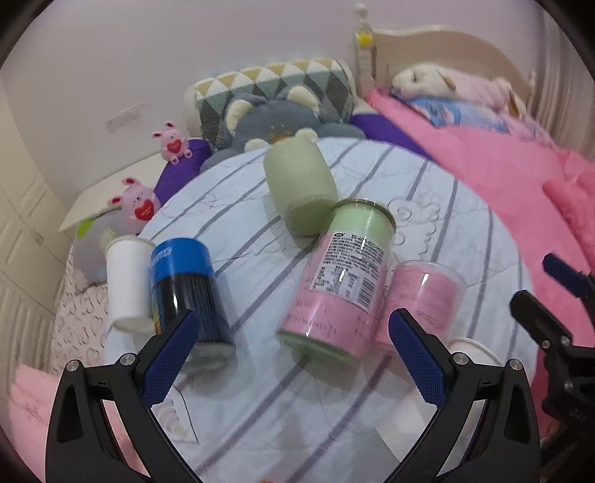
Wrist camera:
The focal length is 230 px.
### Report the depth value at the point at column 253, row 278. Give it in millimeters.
~228 mm

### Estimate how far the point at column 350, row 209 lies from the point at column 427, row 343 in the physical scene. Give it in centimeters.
~13 cm

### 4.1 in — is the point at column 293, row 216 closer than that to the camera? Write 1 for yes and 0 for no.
0

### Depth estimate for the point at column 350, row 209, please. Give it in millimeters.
~189 mm

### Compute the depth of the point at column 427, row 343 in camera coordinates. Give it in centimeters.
~8 cm

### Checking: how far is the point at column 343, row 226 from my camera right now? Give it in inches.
~7 in

